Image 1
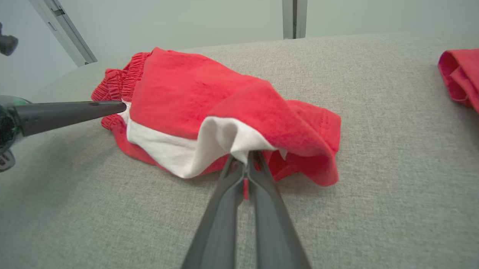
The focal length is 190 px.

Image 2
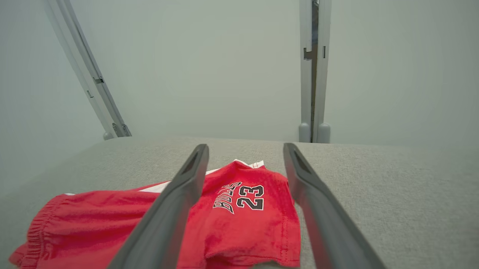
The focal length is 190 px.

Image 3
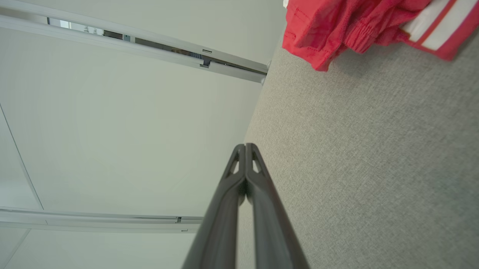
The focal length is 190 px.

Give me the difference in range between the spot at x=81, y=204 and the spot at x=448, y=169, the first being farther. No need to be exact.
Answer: 93 cm.
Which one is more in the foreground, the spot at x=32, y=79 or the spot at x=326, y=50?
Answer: The spot at x=326, y=50.
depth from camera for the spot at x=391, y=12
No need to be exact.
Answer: 13 cm.
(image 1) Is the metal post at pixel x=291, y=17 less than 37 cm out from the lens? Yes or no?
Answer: No.
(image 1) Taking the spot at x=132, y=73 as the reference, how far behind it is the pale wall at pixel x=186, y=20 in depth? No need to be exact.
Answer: 51 cm.
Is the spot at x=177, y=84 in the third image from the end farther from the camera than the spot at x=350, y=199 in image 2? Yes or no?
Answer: No.
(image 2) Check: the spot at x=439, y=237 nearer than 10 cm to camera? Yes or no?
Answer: No.
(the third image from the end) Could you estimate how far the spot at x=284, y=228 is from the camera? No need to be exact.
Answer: 6 cm.
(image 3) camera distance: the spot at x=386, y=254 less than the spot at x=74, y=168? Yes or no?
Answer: Yes.
